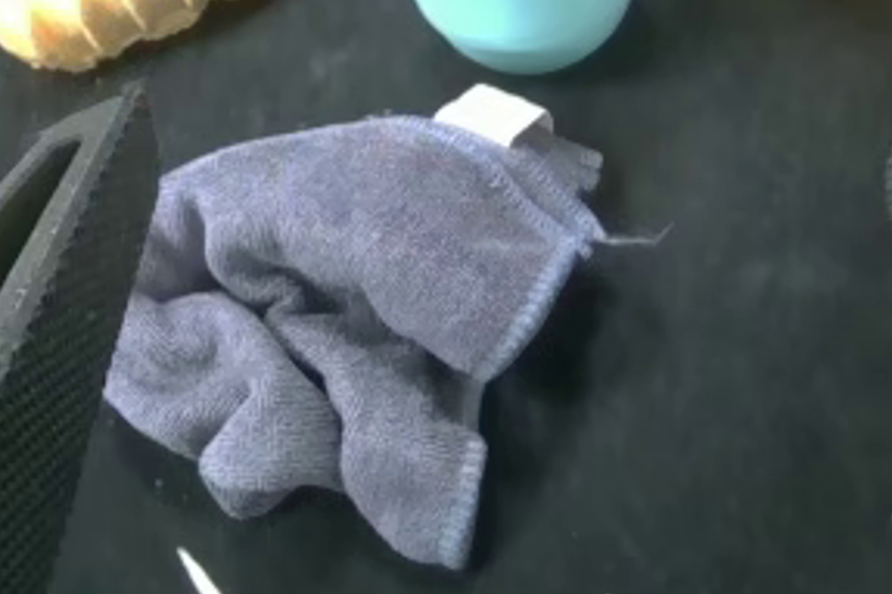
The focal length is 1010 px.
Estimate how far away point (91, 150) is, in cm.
10.8
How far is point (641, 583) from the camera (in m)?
0.248
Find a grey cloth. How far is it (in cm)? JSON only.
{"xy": [346, 328], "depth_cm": 26.6}
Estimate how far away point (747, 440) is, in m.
0.258
